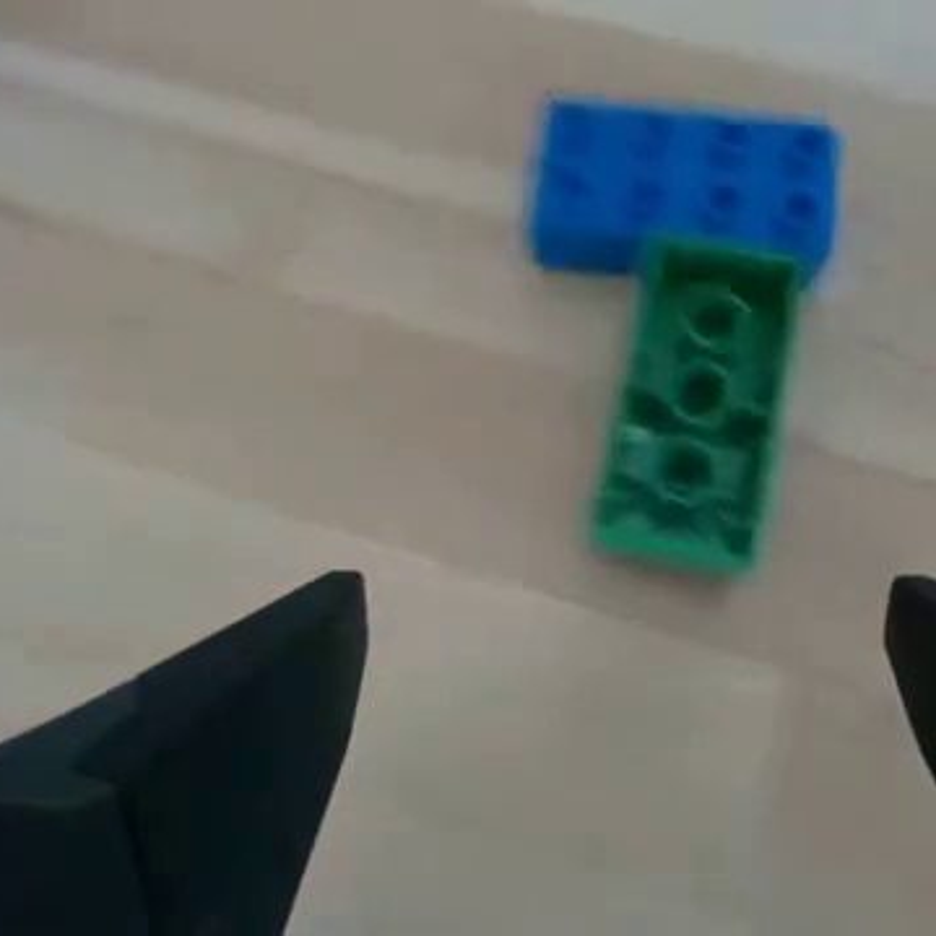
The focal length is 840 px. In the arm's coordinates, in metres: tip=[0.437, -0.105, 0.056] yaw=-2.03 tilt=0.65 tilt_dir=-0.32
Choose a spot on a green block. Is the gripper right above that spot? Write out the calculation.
Green block: pixel (692, 399)
Spot straight below the gripper: (642, 639)
Offset right in the image ≈ 0.011 m
Offset up in the image ≈ 0.047 m
Image right, in the arm's axes = (cos(yaw), sin(yaw)) = (cos(-2.03), sin(-2.03)) = (-0.443, -0.896)
Image up, in the arm's axes = (-sin(yaw), cos(yaw)) = (0.896, -0.443)
Move = offset right · image right + offset up · image up = 0.011 · (-0.443, -0.896) + 0.047 · (0.896, -0.443) = (0.037, -0.031) m
Target = tip + move = (0.437, -0.105) + (0.037, -0.031) = (0.474, -0.136) m
Distance to move = √(0.037² + (-0.031)²) = 0.048 m
Lined up (within 0.02 m)? 0.048 ≥ 0.02, so no
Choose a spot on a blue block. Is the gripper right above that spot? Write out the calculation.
Blue block: pixel (687, 178)
Spot straight below the gripper: (642, 639)
Offset right in the image ≈ 0.012 m
Offset up in the image ≈ 0.094 m
Image right, in the arm's axes = (cos(yaw), sin(yaw)) = (cos(-2.03), sin(-2.03)) = (-0.443, -0.896)
Image up, in the arm's axes = (-sin(yaw), cos(yaw)) = (0.896, -0.443)
Move = offset right · image right + offset up · image up = 0.012 · (-0.443, -0.896) + 0.094 · (0.896, -0.443) = (0.079, -0.052) m
Target = tip + move = (0.437, -0.105) + (0.079, -0.052) = (0.516, -0.157) m
Distance to move = √(0.079² + (-0.052)²) = 0.095 m
Lined up (within 0.02 m)? 0.095 ≥ 0.02, so no
